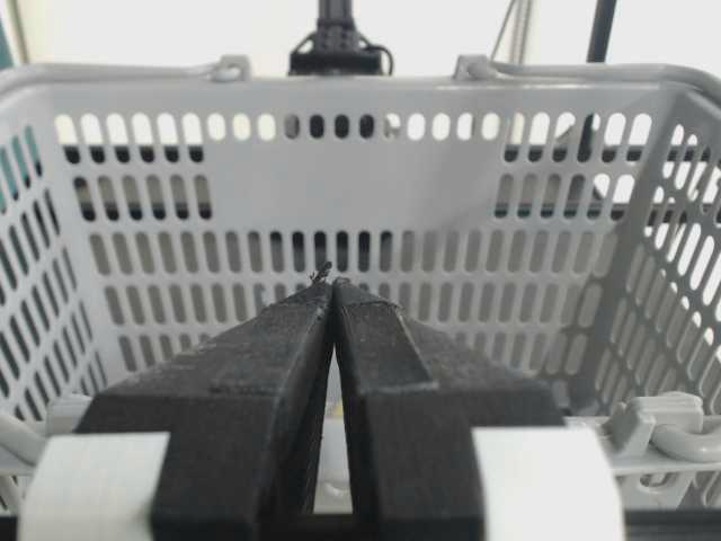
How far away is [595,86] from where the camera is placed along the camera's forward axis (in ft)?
1.35

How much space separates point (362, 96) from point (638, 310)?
0.768ft

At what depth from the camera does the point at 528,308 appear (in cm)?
56.0

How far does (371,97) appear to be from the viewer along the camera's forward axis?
41.6cm

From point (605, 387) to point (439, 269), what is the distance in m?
0.15

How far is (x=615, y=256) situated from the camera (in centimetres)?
51.8

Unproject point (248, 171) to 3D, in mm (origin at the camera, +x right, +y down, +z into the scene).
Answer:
(-63, -60, 457)

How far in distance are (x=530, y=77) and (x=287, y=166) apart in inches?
6.16

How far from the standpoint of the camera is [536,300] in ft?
1.75

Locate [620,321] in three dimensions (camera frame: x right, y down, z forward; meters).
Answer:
(0.194, 0.040, 0.510)

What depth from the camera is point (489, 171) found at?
46.5cm

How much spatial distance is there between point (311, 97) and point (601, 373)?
301mm

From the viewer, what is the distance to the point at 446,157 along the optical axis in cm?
45.7

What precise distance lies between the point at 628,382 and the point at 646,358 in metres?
0.03

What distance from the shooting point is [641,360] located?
46.8 cm

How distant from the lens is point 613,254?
1.709 ft

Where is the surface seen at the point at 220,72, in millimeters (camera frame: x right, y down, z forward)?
(-73, -110, 409)
